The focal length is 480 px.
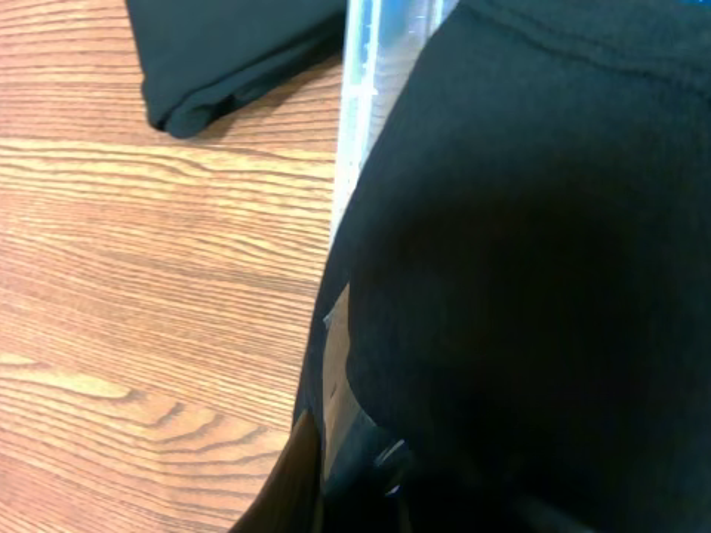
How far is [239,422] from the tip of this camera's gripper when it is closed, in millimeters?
221

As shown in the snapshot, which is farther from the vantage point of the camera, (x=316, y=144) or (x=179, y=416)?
(x=179, y=416)

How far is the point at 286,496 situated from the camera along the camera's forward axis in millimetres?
61

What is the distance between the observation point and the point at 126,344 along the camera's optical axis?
32.5 cm

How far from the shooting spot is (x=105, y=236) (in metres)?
0.326

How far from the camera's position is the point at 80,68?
328 millimetres

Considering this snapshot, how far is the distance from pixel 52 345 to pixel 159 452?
117mm

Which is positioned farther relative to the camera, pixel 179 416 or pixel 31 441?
pixel 31 441

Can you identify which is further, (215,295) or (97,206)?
(97,206)

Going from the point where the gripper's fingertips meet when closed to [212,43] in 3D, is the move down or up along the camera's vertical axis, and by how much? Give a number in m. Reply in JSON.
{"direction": "up", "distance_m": 0.141}

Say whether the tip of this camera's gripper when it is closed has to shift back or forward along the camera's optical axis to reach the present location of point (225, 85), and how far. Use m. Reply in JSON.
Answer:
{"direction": "forward", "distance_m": 0.141}

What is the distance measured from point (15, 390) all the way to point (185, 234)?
0.207 meters

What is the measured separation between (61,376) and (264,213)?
209 mm

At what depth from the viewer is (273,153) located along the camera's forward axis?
0.907ft

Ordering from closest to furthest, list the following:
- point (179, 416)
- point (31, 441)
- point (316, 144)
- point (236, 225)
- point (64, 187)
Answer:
point (316, 144)
point (236, 225)
point (179, 416)
point (64, 187)
point (31, 441)

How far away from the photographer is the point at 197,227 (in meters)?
0.298

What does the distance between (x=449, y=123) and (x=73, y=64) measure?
27.4 centimetres

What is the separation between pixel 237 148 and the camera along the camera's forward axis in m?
0.285

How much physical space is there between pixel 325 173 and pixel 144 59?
4.24 inches

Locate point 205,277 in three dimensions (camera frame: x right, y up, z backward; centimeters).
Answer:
(-9.3, -0.7, -29.8)

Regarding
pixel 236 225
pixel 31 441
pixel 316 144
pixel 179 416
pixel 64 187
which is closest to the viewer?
pixel 316 144

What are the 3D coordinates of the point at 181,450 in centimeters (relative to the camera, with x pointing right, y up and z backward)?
(-11.3, -12.0, -31.3)

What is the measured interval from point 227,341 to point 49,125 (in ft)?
0.675

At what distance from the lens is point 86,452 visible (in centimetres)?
34.7

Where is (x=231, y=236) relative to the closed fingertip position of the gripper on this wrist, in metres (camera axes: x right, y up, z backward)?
(-0.075, 0.052, -0.194)

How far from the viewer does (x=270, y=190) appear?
0.279m

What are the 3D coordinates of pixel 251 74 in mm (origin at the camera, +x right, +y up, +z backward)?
(-50, 93, -233)
